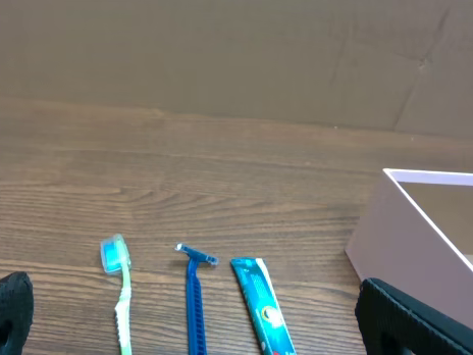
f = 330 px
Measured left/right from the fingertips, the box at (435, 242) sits 17 centimeters to the right.
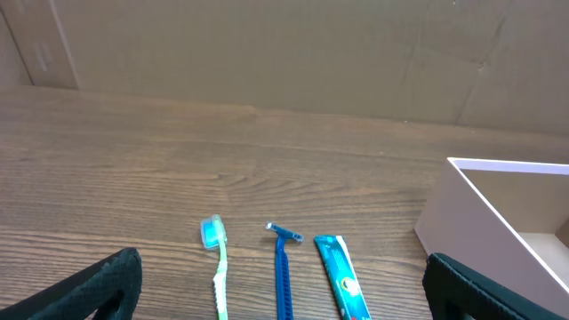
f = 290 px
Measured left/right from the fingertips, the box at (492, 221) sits 17 centimeters to the right.
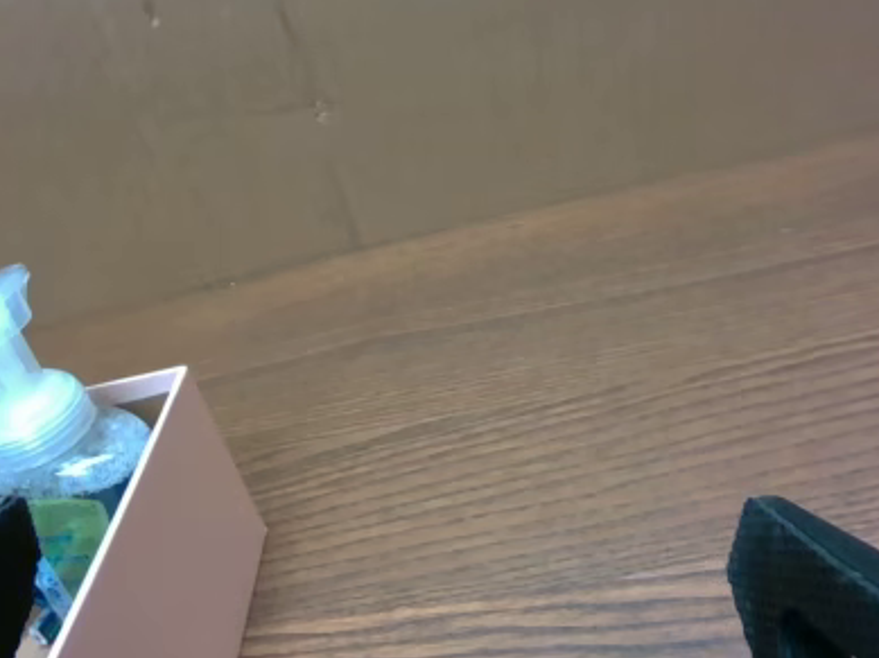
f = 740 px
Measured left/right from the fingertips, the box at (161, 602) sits 8 centimeters to the left.
